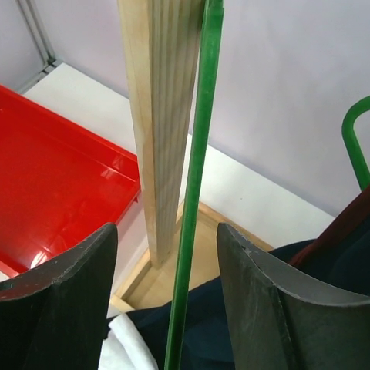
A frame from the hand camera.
> What is the Euclidean distance from the gripper fingertips to the wooden post located at <159, 115>?
a. 0.07 metres
b. 0.03 metres
a.
